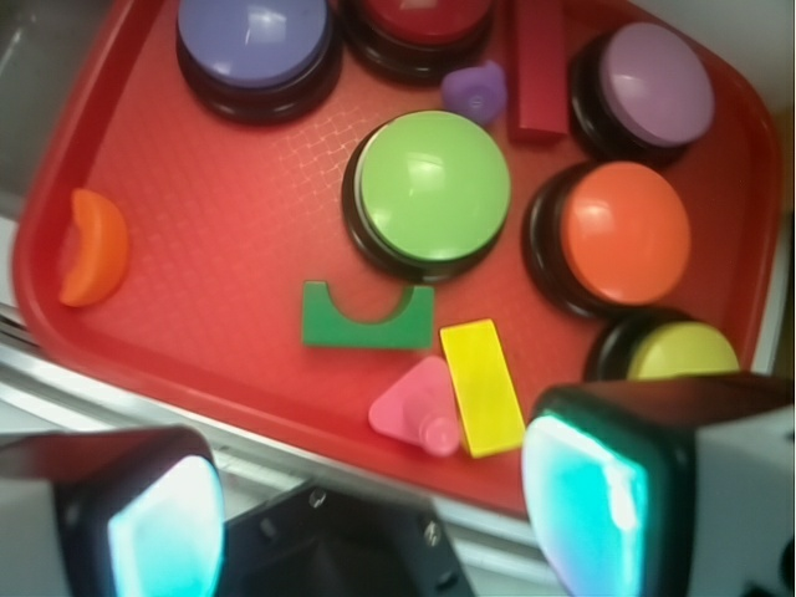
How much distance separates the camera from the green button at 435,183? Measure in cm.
18.7 cm
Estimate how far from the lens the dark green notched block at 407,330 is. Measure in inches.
7.5 in
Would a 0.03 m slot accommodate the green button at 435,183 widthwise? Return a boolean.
false
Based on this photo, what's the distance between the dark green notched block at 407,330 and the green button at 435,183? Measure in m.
0.068 m
